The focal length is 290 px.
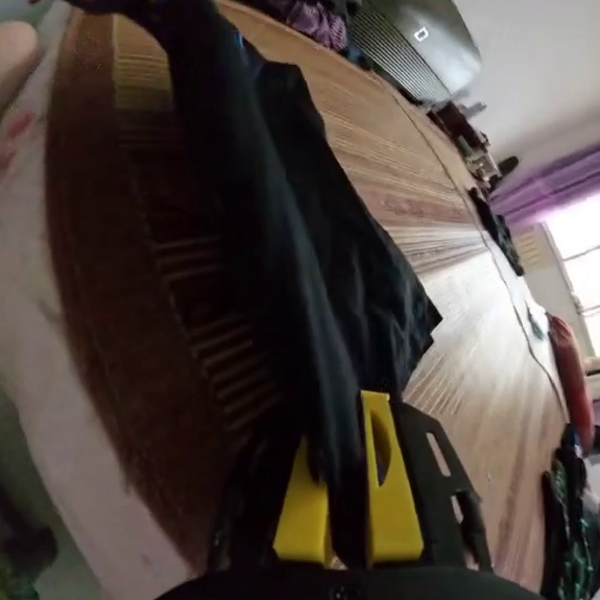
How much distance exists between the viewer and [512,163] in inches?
146.21

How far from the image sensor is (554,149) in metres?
3.175

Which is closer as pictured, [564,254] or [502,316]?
[502,316]

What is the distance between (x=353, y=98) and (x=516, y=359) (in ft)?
2.936

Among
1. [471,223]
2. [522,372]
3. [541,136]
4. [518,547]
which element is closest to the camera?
[518,547]

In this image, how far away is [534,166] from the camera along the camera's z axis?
3465 mm

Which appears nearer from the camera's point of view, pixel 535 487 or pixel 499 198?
pixel 535 487

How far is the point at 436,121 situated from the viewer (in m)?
2.140

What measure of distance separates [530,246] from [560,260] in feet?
1.774

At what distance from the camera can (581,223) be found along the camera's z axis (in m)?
3.127

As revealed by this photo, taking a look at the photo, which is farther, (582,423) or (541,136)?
(541,136)

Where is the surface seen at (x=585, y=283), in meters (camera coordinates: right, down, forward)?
(4.296, -0.505, 3.156)

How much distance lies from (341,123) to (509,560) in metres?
0.895

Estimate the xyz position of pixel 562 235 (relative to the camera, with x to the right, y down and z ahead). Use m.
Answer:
(3.960, -1.236, 3.380)

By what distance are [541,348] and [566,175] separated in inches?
160.17

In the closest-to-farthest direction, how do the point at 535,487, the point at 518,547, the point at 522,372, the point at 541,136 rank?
the point at 518,547 < the point at 535,487 < the point at 522,372 < the point at 541,136

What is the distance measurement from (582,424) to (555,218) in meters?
3.870

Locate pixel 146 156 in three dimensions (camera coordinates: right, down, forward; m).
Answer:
(-0.130, -0.124, 0.221)

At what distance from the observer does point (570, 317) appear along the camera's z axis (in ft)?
10.866

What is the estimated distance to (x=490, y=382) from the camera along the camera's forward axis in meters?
0.524

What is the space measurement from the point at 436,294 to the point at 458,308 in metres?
0.094

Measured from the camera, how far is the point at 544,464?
1.728ft

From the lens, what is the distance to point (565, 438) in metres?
0.724
